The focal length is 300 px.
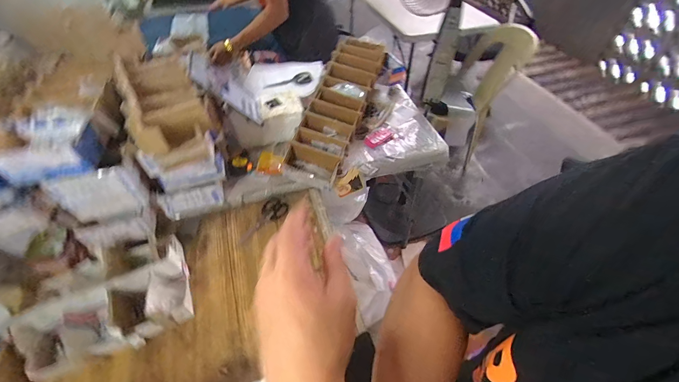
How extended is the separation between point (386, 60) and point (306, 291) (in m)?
1.315

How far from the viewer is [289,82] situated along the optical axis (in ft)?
3.863

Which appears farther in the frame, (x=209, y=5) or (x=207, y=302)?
(x=209, y=5)

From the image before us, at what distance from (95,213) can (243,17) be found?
5.174ft

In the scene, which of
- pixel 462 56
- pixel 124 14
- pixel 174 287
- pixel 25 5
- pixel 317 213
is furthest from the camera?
pixel 462 56

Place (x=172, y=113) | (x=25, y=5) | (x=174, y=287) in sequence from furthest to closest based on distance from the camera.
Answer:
1. (x=25, y=5)
2. (x=174, y=287)
3. (x=172, y=113)

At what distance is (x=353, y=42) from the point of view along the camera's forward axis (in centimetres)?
115.5

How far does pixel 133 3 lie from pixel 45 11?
59.4cm

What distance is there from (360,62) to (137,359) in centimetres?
109.4

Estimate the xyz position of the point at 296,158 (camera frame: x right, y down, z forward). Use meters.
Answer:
(-0.138, -0.103, 0.957)

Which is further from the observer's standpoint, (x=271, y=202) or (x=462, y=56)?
(x=462, y=56)

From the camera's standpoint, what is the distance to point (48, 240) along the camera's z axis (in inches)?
29.68

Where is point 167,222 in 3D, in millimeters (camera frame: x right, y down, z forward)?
(-517, 93, 909)

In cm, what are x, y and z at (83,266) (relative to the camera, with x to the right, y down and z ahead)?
(-63.6, 18.7, 74.9)

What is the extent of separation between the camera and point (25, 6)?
3.646 feet

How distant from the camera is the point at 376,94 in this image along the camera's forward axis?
45.38 inches

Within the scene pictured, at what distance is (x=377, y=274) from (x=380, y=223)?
2.561 ft

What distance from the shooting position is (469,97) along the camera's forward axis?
1957 millimetres

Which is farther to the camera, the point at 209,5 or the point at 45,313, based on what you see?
the point at 209,5

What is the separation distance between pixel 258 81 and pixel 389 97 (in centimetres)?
54.9

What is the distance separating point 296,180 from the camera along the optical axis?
93.6 cm

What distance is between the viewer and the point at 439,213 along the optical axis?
5.968 feet

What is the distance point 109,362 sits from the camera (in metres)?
0.640
